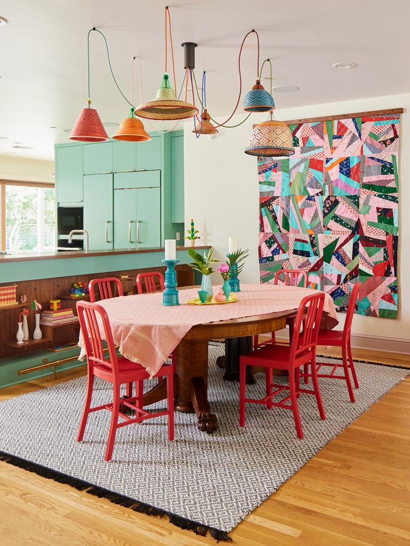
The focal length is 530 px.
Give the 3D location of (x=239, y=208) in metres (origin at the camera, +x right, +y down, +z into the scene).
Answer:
(0.40, -0.73, 5.99)

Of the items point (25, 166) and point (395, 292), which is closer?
point (395, 292)

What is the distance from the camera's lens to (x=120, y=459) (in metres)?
2.71

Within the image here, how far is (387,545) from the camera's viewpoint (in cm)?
196

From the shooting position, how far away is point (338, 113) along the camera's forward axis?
5297mm

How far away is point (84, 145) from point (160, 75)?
142 inches

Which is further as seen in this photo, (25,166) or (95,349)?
(25,166)

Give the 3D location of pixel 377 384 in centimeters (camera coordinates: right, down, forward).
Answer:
(132, 85, 403)

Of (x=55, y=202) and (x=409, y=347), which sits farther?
(x=55, y=202)

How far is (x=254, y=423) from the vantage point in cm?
320

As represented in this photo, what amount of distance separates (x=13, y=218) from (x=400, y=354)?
23.3ft

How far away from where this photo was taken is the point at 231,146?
5.99 metres

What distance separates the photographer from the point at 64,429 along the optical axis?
3.12m

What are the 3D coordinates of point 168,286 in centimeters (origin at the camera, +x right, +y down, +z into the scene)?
(-23, 9, 332)

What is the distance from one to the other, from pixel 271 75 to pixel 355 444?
279 centimetres

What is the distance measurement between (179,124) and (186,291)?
128 inches

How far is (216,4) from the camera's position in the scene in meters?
3.04

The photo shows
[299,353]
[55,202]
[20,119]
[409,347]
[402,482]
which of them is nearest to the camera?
[402,482]

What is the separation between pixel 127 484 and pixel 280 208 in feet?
12.5

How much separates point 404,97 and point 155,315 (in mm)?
3460

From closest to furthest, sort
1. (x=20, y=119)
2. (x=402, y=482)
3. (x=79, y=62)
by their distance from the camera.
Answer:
(x=402, y=482), (x=79, y=62), (x=20, y=119)

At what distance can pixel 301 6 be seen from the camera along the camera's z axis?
9.99 feet

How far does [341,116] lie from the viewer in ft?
17.2
